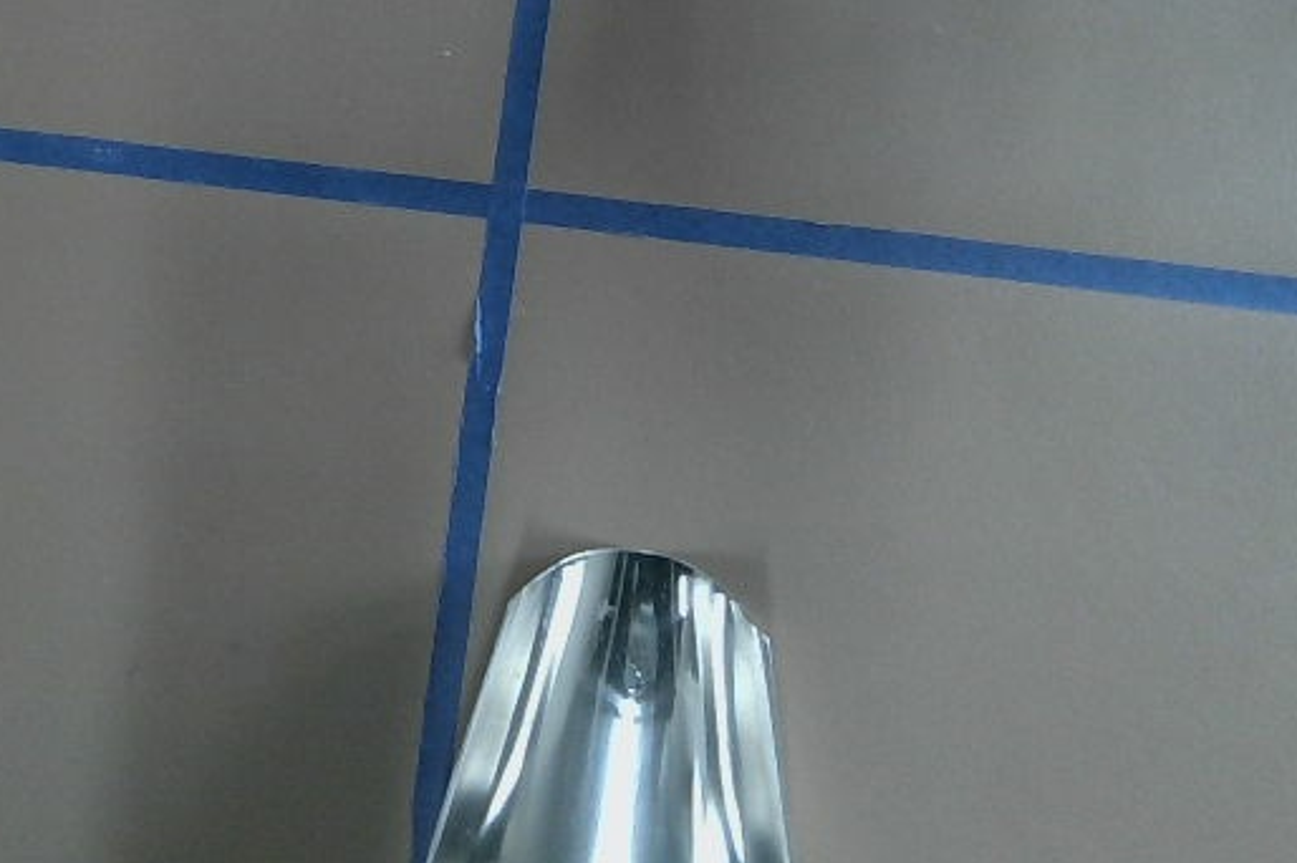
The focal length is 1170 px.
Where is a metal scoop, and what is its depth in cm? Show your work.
Pixel: (634, 740)
Endpoints: (468, 726), (775, 726)
Apparent size = 775 − 468 = 307 px
Real size ≈ 8.3 cm
Depth = focal length × real size ÷ apparent size = 1170 × 8.3 ÷ 307 = 31.6 cm
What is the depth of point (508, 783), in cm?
31.4
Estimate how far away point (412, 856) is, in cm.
33.6
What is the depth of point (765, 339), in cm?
33.1
